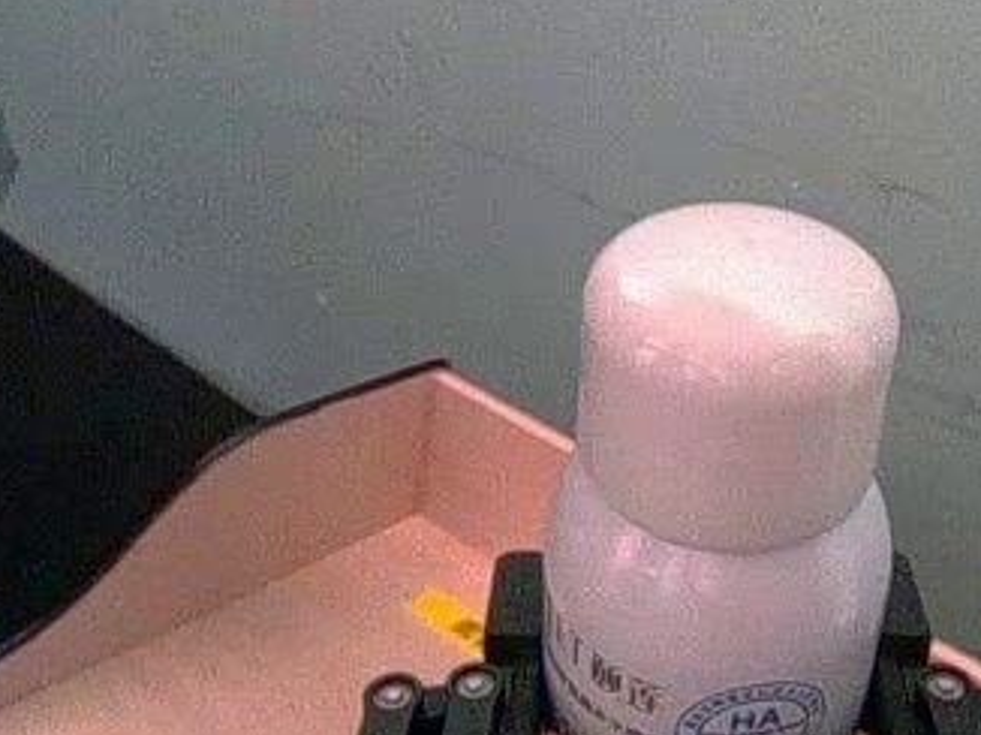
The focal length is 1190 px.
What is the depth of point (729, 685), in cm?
12.5
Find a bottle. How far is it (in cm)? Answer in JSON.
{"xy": [717, 546], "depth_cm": 12.1}
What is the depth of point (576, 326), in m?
0.466
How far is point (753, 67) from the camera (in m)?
0.395
